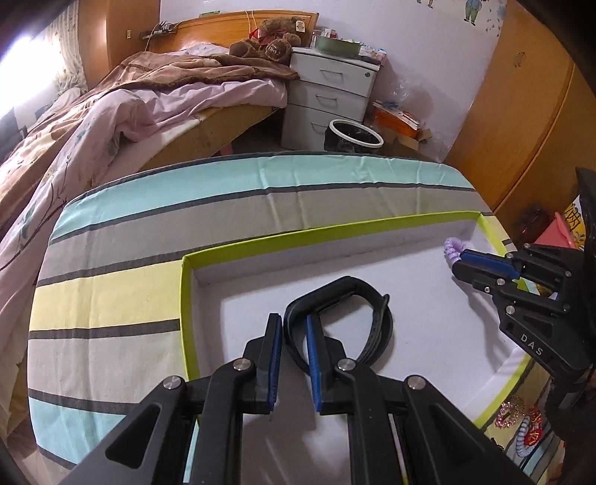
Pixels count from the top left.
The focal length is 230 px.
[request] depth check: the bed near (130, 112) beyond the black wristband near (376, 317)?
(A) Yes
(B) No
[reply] A
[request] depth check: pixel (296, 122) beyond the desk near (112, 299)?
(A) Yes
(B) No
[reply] A
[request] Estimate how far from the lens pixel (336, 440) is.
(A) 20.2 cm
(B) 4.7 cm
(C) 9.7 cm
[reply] C
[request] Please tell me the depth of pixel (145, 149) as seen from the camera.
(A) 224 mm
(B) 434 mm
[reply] B
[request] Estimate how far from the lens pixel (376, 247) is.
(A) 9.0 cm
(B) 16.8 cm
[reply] B
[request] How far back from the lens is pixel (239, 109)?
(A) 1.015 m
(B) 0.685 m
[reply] B
